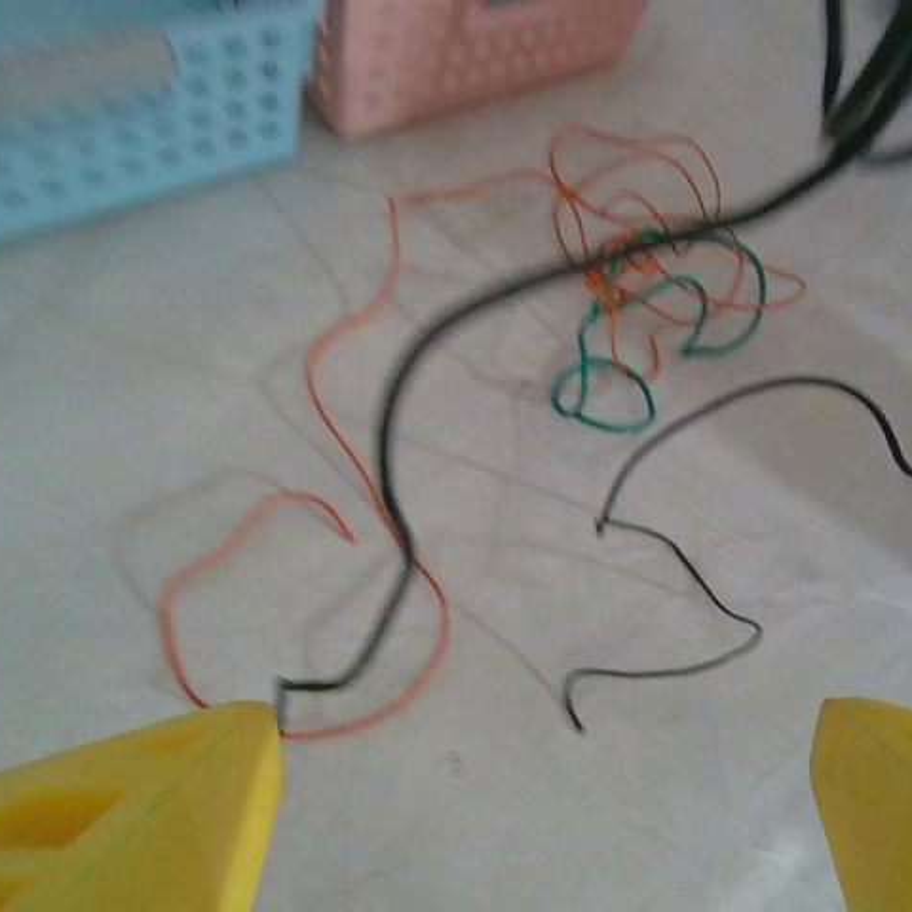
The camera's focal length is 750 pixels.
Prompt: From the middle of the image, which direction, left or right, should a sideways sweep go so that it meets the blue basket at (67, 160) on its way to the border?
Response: left

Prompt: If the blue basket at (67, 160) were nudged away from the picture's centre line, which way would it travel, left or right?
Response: left

